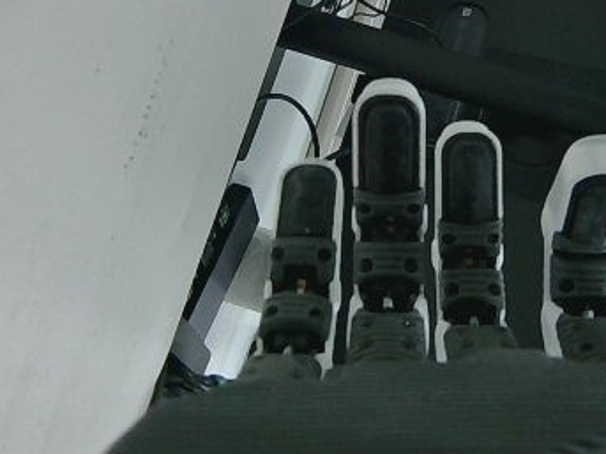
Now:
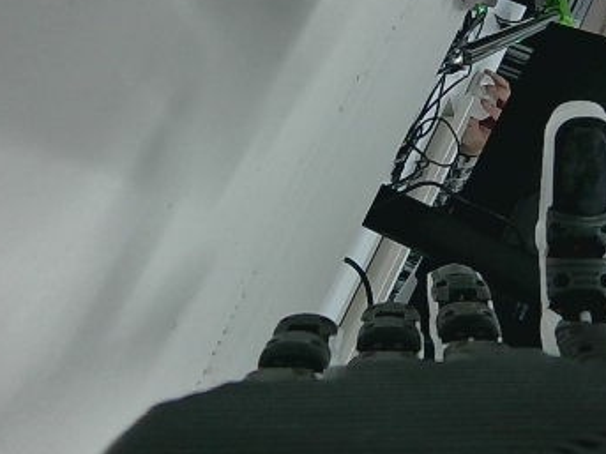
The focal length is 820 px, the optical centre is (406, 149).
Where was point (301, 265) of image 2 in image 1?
[220, 50]
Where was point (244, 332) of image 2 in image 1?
[173, 103]
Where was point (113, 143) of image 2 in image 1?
out of view
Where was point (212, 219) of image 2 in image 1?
out of view
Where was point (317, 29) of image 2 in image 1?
out of view
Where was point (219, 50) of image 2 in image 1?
out of view
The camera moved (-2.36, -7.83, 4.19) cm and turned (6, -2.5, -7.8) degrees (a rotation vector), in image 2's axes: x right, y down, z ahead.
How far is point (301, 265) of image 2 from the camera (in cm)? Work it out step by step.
In image 1: (220, 50)
Lens distortion: small
Without the rotation = (220, 50) rotated by (-6, 2.5, 7.8) degrees = (268, 115)
Disparity in y = 115 - 265 = -150 px
Pixels from centre = 115 - 149 = -34 px
Depth = (focal length * move down - pixels from centre * move ahead) / disparity = (820 * (-7.83) - (-34) * 4.19) / (-150) = (-6420.6 - (-142.46)) / (-150) = -6278.14 / (-150) = 41.9 cm
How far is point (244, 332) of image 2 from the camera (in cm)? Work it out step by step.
In image 1: (173, 103)
Lens distortion: small
Without the rotation = (173, 103) rotated by (-6, 2.5, 7.8) degrees = (214, 160)
Disparity in y = 160 - 332 = -172 px
Pixels from centre = 160 - 149 = 11 px
Depth = (focal length * move down - pixels from centre * move ahead) / disparity = (820 * (-7.83) - 11 * 4.19) / (-172) = (-6420.6 - 46.09) / (-172) = -6466.69 / (-172) = 37.6 cm
